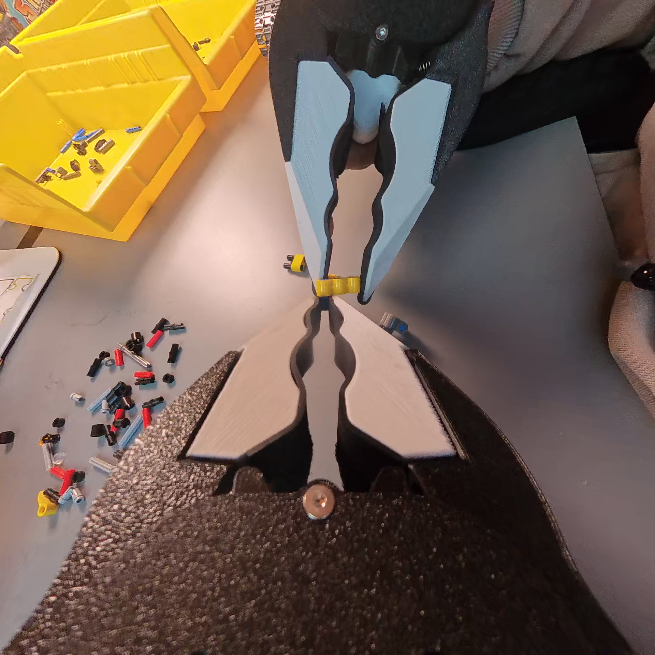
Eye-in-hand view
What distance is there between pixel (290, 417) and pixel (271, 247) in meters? 0.202 meters.
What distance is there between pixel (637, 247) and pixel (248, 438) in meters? 0.240 meters.
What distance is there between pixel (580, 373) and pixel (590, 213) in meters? 0.114 meters.
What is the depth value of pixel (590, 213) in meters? 0.185 meters.
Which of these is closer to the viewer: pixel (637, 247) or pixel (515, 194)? Pixel (637, 247).
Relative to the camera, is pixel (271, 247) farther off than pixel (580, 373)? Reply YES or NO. YES.
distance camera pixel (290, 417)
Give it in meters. 0.073 meters.
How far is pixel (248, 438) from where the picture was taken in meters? 0.068 meters.
